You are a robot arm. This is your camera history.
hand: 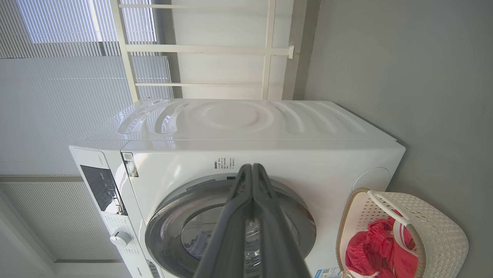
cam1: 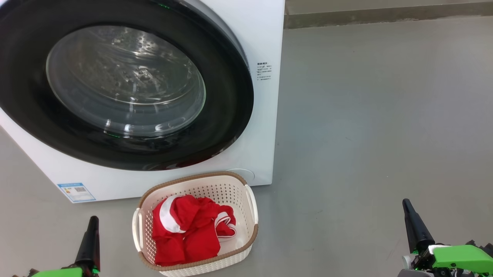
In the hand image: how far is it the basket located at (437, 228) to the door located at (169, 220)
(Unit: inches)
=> 21.0 inches
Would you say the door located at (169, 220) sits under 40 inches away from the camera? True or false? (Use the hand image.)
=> True
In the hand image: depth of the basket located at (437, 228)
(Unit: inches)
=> 12.5 inches
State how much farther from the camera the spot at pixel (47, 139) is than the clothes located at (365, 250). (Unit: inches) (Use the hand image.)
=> 33.5 inches
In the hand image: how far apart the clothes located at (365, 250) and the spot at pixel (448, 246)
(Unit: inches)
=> 6.3 inches
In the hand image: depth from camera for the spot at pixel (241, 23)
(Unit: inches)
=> 41.3 inches
